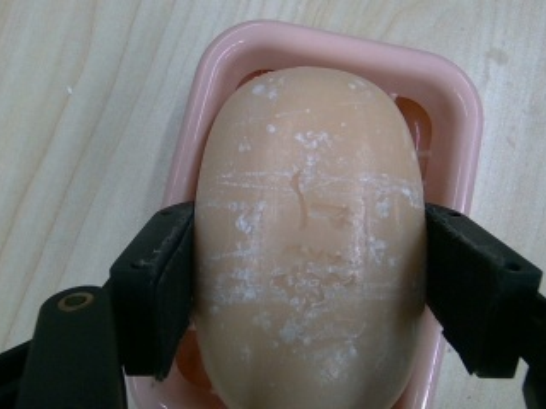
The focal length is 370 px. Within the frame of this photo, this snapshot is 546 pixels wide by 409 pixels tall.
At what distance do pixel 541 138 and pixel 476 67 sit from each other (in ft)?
0.119

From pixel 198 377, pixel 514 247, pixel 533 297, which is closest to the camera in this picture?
pixel 533 297

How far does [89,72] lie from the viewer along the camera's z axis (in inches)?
5.67

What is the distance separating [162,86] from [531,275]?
0.131 metres

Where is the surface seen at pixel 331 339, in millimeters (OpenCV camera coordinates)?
(11, 26, 72)

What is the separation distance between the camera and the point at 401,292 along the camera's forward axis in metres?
0.078

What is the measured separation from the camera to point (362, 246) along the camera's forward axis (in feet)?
0.245

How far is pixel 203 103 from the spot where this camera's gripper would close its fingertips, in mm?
51

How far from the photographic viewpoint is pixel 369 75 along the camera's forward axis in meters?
0.119

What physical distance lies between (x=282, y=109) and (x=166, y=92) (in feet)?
0.254

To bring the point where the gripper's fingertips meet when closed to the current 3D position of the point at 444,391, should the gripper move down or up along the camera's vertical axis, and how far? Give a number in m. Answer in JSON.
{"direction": "down", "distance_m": 0.059}

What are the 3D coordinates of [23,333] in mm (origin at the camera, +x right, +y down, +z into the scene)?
(-93, 48, 136)

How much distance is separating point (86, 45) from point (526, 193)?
0.584ft

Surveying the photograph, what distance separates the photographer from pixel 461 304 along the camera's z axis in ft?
0.251

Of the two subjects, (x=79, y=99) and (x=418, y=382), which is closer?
(x=418, y=382)

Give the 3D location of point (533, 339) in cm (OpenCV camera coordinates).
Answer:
(4.7, 2.5, 6.7)

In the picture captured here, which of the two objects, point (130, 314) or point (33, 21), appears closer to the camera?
point (130, 314)

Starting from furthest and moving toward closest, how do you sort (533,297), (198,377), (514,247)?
(514,247) → (198,377) → (533,297)

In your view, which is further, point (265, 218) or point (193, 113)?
point (193, 113)

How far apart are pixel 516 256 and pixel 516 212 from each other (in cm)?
8.0

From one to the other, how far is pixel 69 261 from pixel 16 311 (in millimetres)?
27

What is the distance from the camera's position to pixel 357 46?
0.117m

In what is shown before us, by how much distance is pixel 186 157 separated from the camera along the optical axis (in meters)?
0.115

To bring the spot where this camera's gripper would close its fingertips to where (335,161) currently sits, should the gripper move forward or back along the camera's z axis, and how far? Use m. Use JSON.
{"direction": "back", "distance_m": 0.036}

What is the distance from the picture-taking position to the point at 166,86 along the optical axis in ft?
0.469

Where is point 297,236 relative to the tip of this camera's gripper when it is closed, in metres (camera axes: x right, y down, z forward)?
(-0.005, -0.001, -0.039)

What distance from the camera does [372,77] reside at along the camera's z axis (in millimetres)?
119
